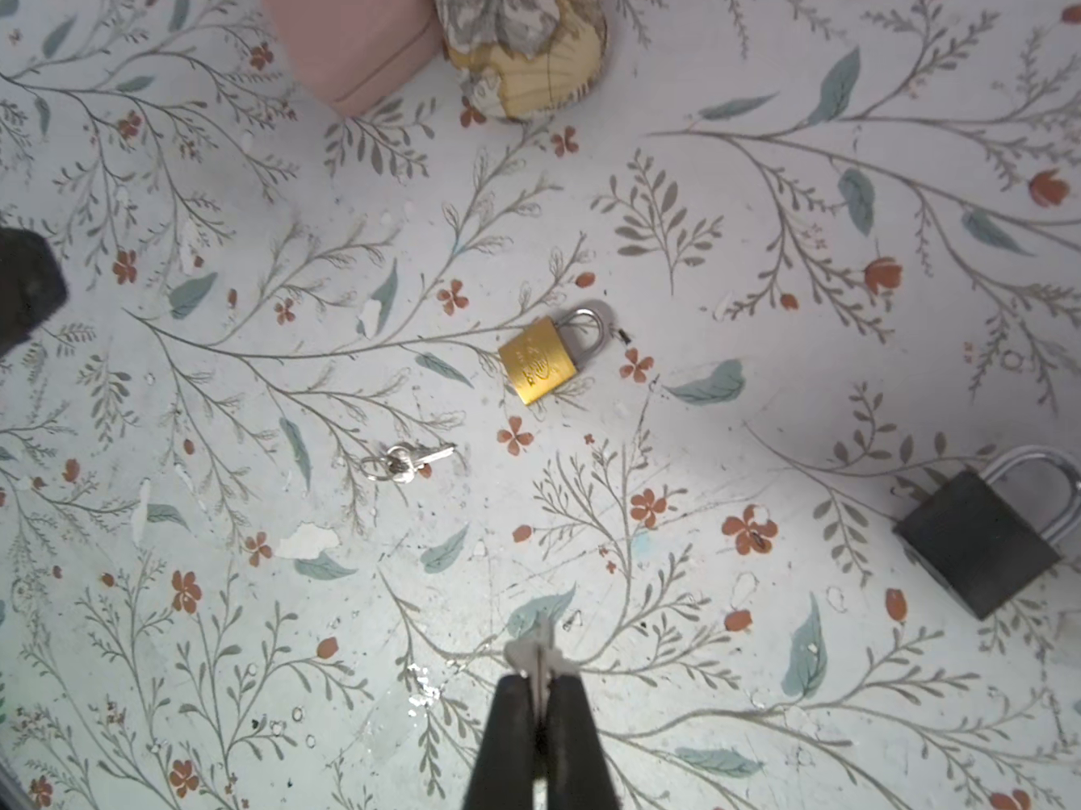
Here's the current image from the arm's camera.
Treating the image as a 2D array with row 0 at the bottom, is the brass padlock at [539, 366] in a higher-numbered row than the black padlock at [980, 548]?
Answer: yes
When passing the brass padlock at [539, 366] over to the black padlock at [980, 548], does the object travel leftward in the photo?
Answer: no
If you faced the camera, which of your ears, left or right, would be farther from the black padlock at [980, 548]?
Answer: right
